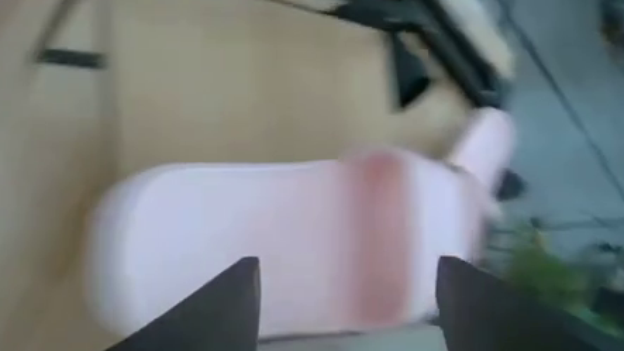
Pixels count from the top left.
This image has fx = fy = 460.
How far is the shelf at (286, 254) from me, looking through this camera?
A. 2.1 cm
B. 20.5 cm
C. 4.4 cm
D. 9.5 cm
B
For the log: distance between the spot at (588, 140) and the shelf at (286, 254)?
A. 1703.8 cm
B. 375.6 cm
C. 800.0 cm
B
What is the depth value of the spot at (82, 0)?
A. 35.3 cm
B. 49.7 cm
A
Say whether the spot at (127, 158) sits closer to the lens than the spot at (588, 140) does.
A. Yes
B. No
A
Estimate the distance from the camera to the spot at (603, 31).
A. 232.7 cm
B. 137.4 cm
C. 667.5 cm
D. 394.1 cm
D
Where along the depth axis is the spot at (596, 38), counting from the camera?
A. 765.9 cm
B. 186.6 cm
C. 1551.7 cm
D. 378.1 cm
D
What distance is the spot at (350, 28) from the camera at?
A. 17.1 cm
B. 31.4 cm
B
